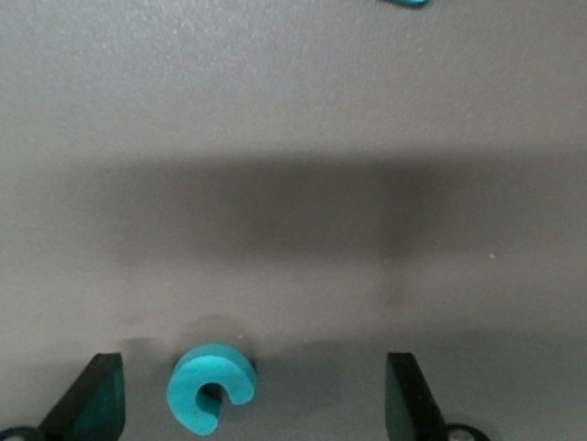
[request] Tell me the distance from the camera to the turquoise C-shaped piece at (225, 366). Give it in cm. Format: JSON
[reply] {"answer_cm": 16.0}
